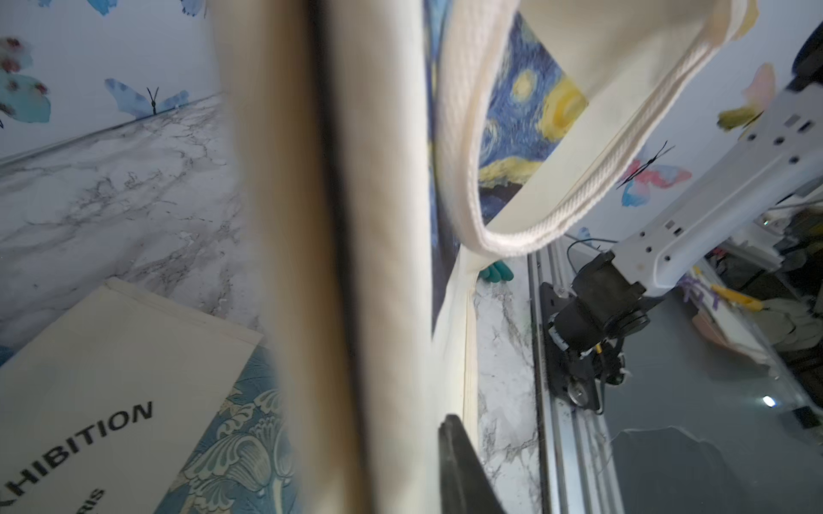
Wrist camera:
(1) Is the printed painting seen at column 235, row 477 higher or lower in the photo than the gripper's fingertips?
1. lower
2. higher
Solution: 1.
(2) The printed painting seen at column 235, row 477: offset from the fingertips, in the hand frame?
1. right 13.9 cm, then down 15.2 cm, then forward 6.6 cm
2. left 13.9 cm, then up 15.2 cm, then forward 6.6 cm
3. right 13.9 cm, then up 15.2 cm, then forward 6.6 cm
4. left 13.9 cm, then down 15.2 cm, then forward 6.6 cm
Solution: 4.
